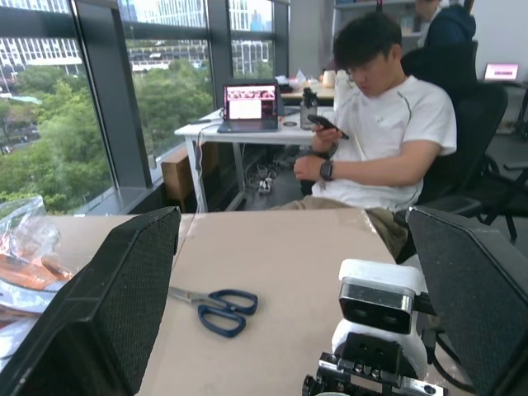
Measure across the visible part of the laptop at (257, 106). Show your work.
Real size ≈ 25.9 cm
Opposite edges: (223, 106), (277, 106)
Size in pixels = 277 - 223 = 54 px
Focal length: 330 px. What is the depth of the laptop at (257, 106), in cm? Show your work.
Distance from the camera = focal length × real size / size in pixels = 330 × 25.9 / 54 = 158.3 cm
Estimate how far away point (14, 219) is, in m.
0.506
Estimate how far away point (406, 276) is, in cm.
20.3
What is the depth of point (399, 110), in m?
1.011
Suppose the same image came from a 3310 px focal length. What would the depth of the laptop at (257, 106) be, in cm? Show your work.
Distance from the camera = focal length × real size / size in pixels = 3310 × 25.9 / 54 = 1587.6 cm
